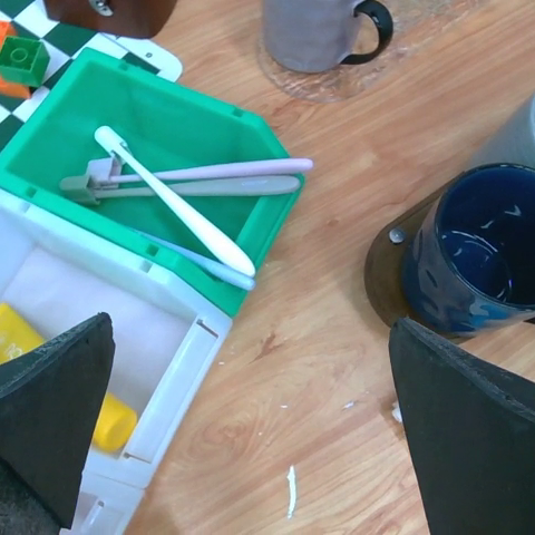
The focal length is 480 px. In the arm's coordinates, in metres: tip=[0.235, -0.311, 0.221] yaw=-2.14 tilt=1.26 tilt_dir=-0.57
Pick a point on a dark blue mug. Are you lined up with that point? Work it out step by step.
Dark blue mug: at (498, 262)
Spot straight below the gripper: (251, 402)
Gap right in the picture ~ 0.173 m
Gap up in the picture ~ 0.090 m
Picture right, in the arm's axes = (cos(yaw), sin(yaw)) = (cos(-2.14), sin(-2.14)) = (-0.539, -0.842)
Picture up, in the arm's axes = (-sin(yaw), cos(yaw)) = (0.842, -0.539)
Move = gap right * picture right + gap up * picture up = 0.173 * (-0.539, -0.842) + 0.090 * (0.842, -0.539) = (-0.017, -0.194) m
New position = tip + move = (0.235, -0.311) + (-0.017, -0.194) = (0.218, -0.505) m
Length of the move = sqrt((-0.017)**2 + (-0.194)**2) = 0.195 m
Lined up (within 0.02 m)? 0.195 >= 0.02, so no
